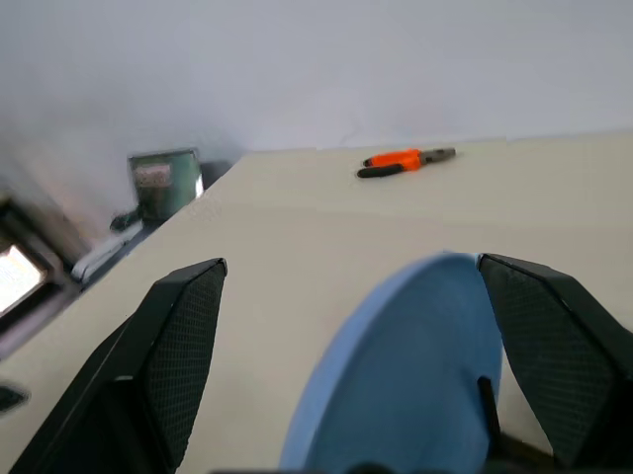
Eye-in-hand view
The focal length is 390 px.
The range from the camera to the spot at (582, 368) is 66 mm.
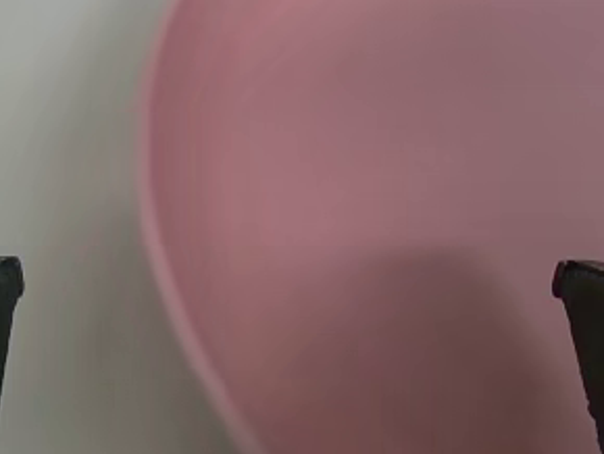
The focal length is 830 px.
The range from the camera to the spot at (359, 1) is 149 mm.
